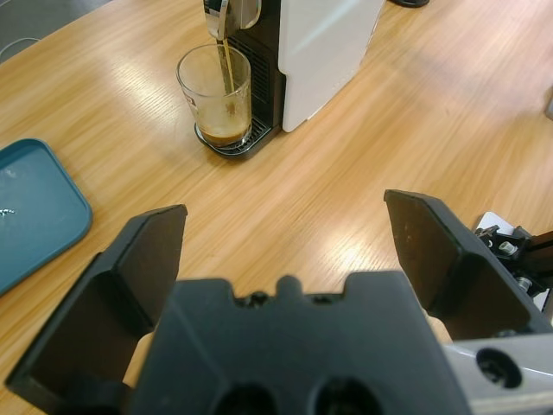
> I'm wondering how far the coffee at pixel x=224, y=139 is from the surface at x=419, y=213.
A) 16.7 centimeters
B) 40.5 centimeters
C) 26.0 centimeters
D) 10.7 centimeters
C)
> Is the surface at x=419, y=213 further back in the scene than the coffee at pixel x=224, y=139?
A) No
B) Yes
A)
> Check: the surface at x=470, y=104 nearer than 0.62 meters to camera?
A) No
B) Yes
B)
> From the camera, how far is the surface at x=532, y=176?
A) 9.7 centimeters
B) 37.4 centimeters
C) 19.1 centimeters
B)
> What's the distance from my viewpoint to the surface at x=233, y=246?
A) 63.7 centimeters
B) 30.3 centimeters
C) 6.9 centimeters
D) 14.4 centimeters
B)
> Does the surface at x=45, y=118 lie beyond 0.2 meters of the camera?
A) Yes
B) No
A)
